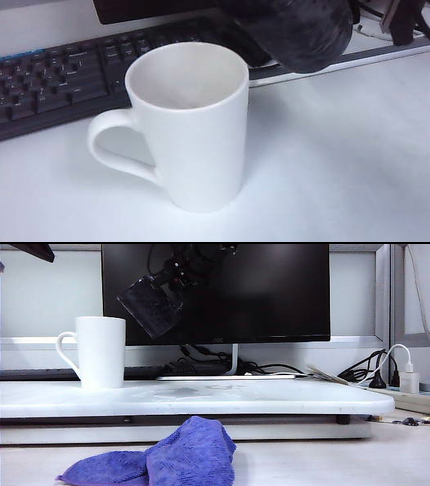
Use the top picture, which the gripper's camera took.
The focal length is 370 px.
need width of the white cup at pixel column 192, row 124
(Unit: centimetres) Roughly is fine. 10 centimetres
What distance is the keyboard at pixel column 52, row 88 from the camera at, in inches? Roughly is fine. 16 inches
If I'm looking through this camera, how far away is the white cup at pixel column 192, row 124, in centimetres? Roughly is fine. 24 centimetres
